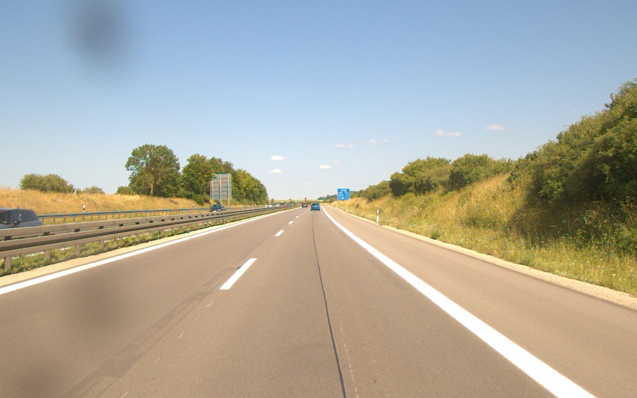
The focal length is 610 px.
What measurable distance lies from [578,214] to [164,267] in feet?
45.8

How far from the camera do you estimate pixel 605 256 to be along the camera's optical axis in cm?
1622

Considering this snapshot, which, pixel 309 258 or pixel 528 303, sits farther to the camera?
pixel 309 258

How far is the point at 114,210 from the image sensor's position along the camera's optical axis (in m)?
71.5

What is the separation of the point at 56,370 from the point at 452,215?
3300 centimetres

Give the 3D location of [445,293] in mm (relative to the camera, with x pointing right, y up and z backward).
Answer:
(2215, -1572, -10639)

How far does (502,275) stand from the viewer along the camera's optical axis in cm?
1362

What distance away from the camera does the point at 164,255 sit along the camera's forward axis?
1768 centimetres

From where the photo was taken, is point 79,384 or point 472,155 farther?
point 472,155

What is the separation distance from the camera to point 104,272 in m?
13.2

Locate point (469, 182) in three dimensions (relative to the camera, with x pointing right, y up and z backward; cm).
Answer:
(1121, 116, -4553)

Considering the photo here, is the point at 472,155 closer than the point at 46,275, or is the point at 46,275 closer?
the point at 46,275

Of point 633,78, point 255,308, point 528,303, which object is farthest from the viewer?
point 633,78

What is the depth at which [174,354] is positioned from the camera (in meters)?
6.21

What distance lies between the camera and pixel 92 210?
213 ft

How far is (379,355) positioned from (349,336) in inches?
37.8

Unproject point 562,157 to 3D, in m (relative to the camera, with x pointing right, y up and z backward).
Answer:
(8.78, 1.42, -22.05)

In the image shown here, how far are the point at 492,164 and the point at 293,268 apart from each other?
39.3 m

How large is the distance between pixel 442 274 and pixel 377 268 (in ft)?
5.51

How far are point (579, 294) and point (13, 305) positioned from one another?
9.18 meters

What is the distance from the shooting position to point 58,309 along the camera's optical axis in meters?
8.79

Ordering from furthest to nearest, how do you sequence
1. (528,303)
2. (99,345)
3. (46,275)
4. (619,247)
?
(619,247) → (46,275) → (528,303) → (99,345)

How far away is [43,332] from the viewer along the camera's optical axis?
729cm
